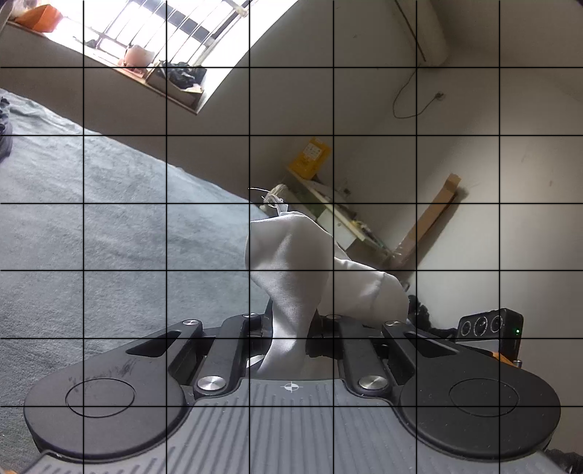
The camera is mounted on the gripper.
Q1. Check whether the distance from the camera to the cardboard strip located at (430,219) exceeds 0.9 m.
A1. Yep

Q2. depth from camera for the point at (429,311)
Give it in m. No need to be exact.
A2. 1.6 m, roughly.

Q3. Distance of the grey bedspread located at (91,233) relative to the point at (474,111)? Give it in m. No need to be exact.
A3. Around 2.4 m, point to point.

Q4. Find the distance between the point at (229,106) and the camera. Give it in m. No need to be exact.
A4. 1.5 m from the camera.

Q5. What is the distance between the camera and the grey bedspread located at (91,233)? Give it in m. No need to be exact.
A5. That's 0.4 m.

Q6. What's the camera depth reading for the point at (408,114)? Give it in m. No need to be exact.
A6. Approximately 2.0 m.

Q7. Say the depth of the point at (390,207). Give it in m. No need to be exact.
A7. It's about 1.9 m away.

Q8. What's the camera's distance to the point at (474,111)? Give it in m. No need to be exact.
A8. Around 1.6 m.

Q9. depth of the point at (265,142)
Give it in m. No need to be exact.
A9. Roughly 1.8 m.

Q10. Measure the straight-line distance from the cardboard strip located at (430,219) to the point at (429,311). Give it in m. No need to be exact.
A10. Approximately 0.6 m.

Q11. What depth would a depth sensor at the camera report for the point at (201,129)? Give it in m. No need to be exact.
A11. Its depth is about 1.5 m.

